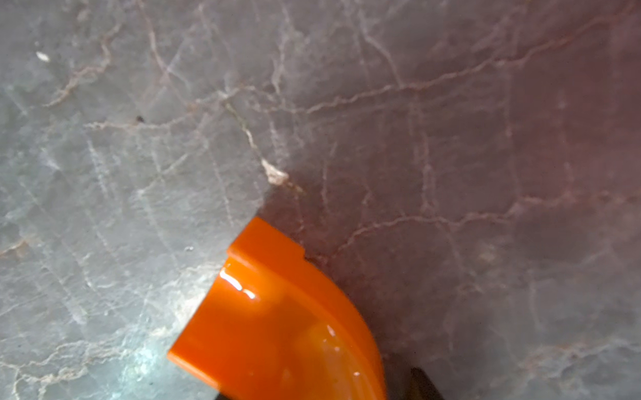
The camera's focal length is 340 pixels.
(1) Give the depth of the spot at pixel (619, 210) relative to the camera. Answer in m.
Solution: The depth of the spot at pixel (619, 210) is 0.080 meters.
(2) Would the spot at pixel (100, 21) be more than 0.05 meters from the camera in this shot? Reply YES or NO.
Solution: YES
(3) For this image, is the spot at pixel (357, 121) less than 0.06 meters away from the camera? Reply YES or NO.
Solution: NO
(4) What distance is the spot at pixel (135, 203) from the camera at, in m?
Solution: The spot at pixel (135, 203) sits 0.091 meters from the camera.
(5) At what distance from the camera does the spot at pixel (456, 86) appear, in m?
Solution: The spot at pixel (456, 86) appears at a camera distance of 0.077 meters.
